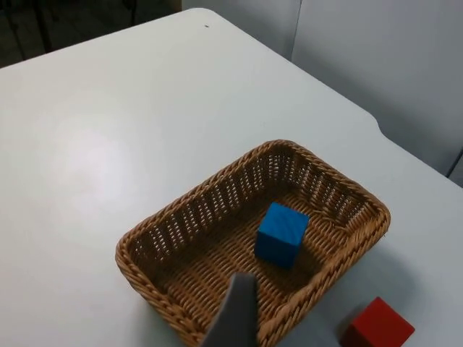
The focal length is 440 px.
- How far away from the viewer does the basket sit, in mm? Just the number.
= 544
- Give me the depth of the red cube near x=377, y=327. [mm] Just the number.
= 454
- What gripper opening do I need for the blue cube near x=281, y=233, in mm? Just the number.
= 53
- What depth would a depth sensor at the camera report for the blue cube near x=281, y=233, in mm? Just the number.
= 509
